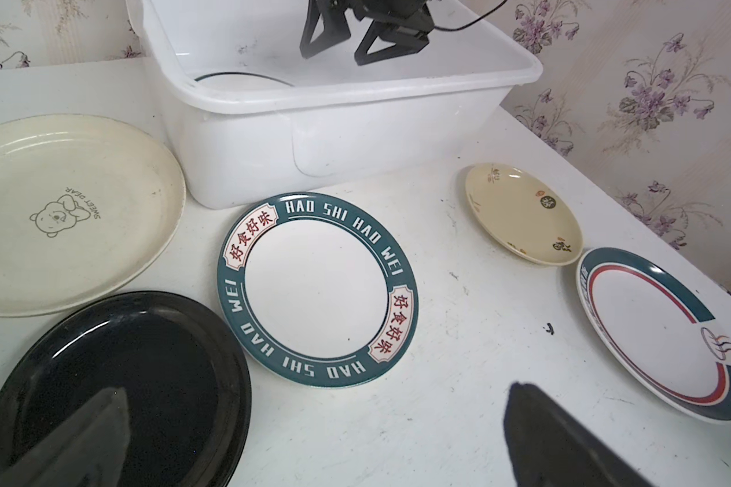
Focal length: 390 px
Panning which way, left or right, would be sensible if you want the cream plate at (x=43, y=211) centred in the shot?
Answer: Left.
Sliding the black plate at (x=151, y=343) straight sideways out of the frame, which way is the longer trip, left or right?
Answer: Right.
